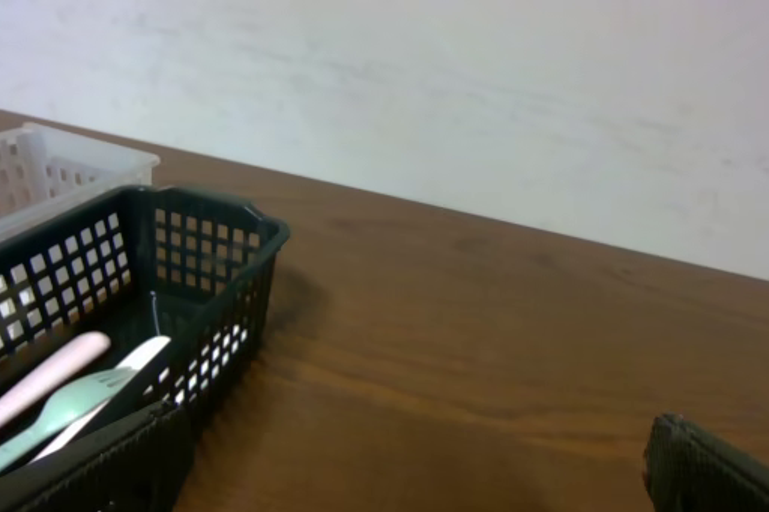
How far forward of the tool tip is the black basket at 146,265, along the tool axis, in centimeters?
The fingertips would draw level with the black basket at 146,265 after a forward move of 25.4 centimeters.
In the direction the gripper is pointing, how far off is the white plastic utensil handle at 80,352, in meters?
Along where the gripper points, the separation between its tips and the white plastic utensil handle at 80,352 is 0.179 meters.
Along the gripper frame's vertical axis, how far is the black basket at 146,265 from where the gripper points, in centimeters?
The gripper's vertical error to the black basket at 146,265, expressed in its own frame, is 7.6 centimeters down.
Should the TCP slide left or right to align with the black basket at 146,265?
Relative to the gripper, the black basket at 146,265 is on the left.
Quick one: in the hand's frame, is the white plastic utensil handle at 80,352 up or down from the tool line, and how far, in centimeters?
The gripper's vertical error to the white plastic utensil handle at 80,352, expressed in its own frame, is 10.2 centimeters down.
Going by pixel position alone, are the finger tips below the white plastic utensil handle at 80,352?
Yes.
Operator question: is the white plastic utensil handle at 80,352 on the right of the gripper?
no
